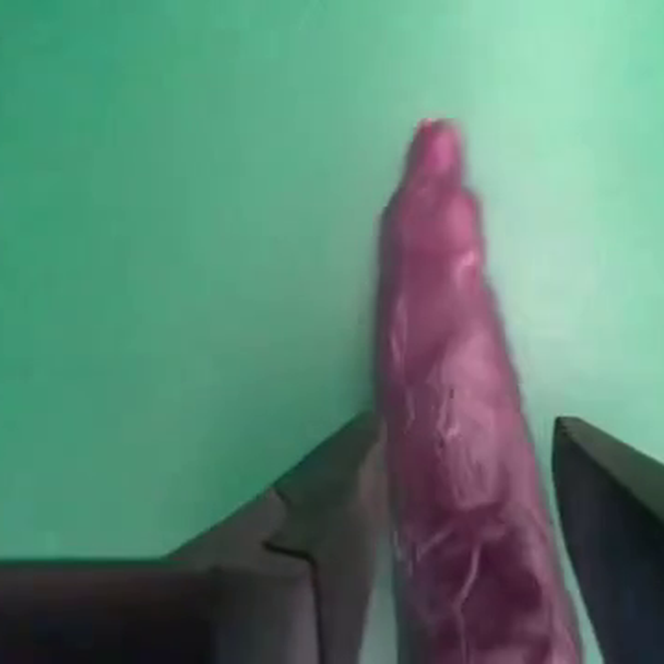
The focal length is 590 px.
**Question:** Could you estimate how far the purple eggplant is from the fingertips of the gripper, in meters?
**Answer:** About 0.030 m.

